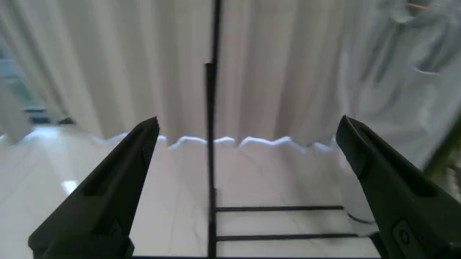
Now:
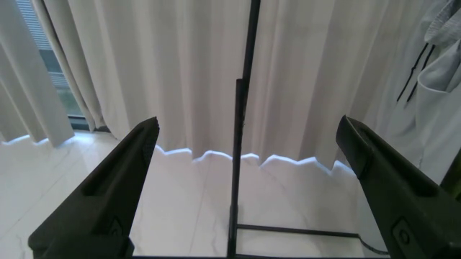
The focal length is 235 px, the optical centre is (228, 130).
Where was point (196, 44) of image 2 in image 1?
[161, 26]
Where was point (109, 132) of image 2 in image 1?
[73, 123]
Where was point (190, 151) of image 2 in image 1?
[164, 138]
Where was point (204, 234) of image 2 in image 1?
[184, 221]
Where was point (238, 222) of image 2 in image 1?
[217, 206]
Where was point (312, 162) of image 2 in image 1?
[287, 141]
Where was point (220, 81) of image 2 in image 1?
[190, 65]
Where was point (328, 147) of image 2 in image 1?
[301, 125]
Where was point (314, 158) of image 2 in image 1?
[288, 138]
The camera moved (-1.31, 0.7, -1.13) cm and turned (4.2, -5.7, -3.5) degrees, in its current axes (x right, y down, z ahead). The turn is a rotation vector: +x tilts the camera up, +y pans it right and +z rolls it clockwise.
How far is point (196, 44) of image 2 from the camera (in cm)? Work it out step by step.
Same point in image 1: (161, 26)
Lens distortion: small
With the camera's turn undone = (161, 26) rotated by (-4.2, 5.7, 3.5) degrees = (193, 45)
Parallax in x = 193 - 196 = -3 px, too small to triangulate
Depth ~ 116.5 cm
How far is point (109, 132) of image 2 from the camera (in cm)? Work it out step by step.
Same point in image 1: (73, 123)
Lens distortion: small
With the camera's turn undone = (73, 123) rotated by (-4.2, 5.7, 3.5) degrees = (105, 132)
Parallax in x = 105 - 109 = -4 px, too small to triangulate
Depth ~ 163.7 cm
